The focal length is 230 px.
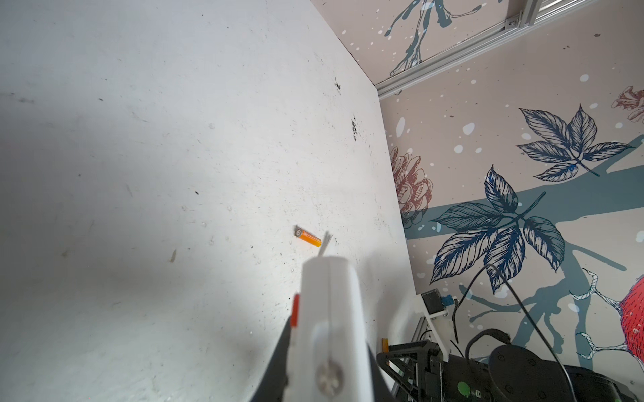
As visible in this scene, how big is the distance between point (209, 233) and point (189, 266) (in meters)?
0.027

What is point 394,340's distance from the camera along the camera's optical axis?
469 mm

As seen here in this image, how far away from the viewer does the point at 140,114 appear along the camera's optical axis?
0.156 metres

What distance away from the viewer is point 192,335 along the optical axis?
6.17 inches

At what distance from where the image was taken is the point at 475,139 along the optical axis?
669 mm

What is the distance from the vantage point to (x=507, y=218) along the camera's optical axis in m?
0.621

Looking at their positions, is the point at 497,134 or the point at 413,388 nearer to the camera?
the point at 413,388

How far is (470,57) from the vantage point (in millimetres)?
685

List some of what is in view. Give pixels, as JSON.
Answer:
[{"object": "remote control", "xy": [325, 313]}]

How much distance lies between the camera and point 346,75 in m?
0.539

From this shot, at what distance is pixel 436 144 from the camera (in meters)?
0.729

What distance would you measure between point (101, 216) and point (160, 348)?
8.3cm

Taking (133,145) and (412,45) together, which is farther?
(412,45)

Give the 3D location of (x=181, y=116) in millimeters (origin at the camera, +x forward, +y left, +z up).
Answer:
(180, 111, 59)

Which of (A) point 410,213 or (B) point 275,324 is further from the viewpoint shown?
(A) point 410,213

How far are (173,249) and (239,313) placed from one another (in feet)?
0.245

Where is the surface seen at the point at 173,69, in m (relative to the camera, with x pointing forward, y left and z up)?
(0.182, 0.119, 0.096)

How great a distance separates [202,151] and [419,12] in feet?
2.138
